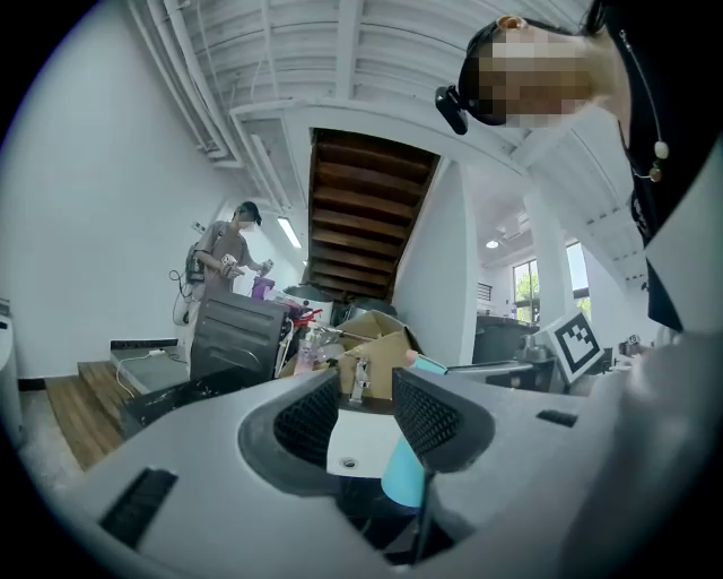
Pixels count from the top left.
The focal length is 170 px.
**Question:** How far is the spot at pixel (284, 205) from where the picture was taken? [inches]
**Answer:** Around 93.0 in

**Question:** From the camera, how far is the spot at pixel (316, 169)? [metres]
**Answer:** Around 1.533 m

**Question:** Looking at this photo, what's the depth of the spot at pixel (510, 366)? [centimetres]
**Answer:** Around 13.9 cm

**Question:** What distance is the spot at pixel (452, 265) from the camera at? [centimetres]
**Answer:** Around 118.1 cm

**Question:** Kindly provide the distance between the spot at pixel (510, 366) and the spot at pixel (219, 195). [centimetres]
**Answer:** Around 286.5 cm

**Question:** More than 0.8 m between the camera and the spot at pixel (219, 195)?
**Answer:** Yes

